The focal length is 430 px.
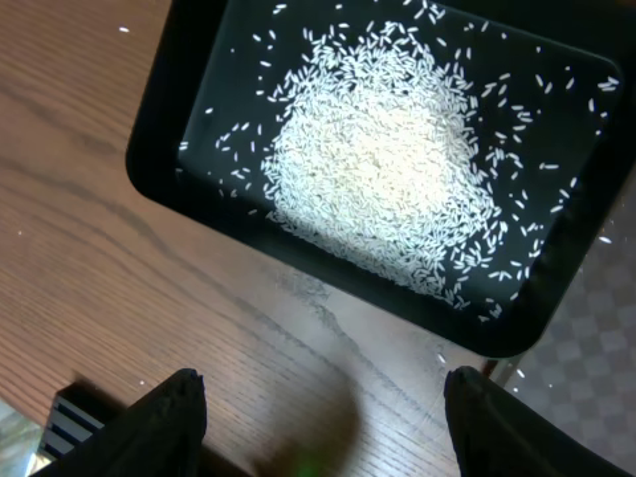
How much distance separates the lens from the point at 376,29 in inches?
10.50

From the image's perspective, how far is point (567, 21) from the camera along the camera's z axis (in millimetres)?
225

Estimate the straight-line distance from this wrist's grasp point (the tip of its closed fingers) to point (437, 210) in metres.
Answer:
0.195

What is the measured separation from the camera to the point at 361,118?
0.273 metres

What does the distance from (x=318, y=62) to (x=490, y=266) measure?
0.169m

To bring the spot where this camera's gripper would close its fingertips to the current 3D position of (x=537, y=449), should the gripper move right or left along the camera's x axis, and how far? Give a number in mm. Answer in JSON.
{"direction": "right", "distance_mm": 31}

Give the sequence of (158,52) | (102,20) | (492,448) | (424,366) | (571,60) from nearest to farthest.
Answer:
1. (492,448)
2. (571,60)
3. (158,52)
4. (424,366)
5. (102,20)

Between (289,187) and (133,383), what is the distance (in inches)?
8.21

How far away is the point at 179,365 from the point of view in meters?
0.335

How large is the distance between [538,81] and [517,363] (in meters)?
0.170

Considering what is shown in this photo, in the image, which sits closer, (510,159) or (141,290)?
(510,159)

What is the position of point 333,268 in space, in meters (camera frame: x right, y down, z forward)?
(0.010, 0.019, 0.281)

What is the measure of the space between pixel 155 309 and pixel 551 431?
1.038 ft

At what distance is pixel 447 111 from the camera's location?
26.0 centimetres

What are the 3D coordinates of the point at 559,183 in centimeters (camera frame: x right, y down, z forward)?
(14.1, -3.2, 24.9)

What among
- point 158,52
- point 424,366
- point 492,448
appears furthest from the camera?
point 424,366

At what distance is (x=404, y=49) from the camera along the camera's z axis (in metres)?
0.264

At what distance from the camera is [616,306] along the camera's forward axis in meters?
0.248

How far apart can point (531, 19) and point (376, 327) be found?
20.6 centimetres

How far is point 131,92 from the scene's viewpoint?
12.64 inches

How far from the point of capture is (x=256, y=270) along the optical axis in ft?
1.015

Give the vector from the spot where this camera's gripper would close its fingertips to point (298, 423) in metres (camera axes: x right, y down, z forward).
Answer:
(-0.014, 0.101, 0.218)

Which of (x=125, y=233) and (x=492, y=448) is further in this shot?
(x=125, y=233)

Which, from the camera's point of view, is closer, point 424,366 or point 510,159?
point 510,159

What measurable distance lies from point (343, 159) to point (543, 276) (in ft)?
0.459

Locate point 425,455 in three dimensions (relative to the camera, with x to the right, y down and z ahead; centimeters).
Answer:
(7.4, 14.8, 29.1)

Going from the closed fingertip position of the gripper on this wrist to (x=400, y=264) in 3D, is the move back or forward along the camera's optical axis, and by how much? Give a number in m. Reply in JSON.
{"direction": "forward", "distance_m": 0.183}
